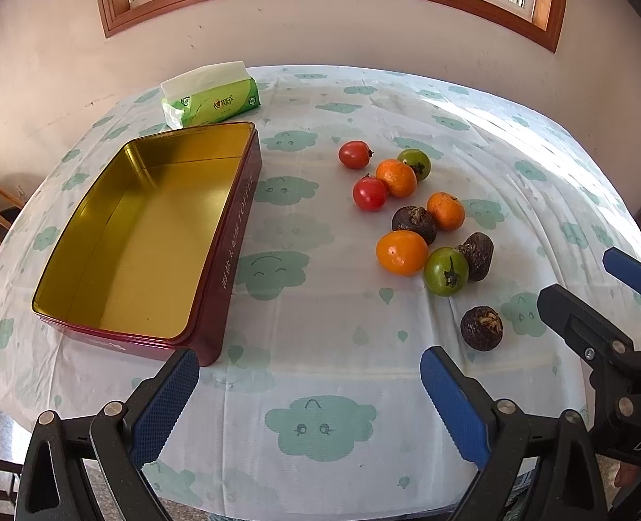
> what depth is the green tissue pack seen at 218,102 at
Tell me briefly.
The distance from the camera to the green tissue pack seen at 218,102 is 13.0 inches.
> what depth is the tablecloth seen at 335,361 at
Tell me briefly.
The distance from the camera to the tablecloth seen at 335,361 is 6.9 inches.
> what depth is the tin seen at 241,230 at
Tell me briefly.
The distance from the camera to the tin seen at 241,230 is 8.8 inches.
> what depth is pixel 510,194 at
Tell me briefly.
The distance from the camera to pixel 510,194 is 11.2 inches.
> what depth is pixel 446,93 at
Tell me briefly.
The distance from the camera to pixel 446,93 is 18.7 inches.
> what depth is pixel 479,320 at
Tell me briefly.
The distance from the camera to pixel 479,320 is 6.7 inches.
